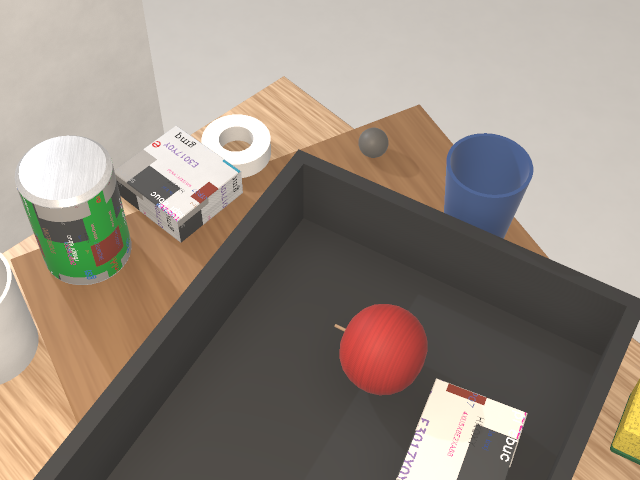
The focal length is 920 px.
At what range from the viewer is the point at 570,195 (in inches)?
74.21

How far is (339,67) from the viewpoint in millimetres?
2105

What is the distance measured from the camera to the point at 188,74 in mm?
2082

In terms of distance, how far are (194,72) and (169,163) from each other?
1.32 metres

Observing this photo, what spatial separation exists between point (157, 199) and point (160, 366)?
0.18 meters

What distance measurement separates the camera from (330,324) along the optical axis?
749mm

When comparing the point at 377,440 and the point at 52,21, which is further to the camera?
the point at 52,21

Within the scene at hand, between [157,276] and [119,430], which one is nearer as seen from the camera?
[119,430]

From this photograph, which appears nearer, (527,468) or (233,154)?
(527,468)

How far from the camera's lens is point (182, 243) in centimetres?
79.9

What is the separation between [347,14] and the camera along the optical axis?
221.9cm

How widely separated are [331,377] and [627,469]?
231 millimetres

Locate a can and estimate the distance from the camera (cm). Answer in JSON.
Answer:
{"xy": [74, 209], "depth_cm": 69.0}

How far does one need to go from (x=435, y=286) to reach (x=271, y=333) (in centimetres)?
14.4

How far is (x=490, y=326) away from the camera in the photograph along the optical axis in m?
0.75

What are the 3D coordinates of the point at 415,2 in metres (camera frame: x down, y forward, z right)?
(-0.582, 2.252, 0.234)

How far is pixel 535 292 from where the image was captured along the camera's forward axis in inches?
28.40

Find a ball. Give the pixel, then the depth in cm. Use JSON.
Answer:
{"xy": [373, 142], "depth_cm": 84.3}

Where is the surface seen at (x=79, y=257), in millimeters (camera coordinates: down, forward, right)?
(14, 736, -192)
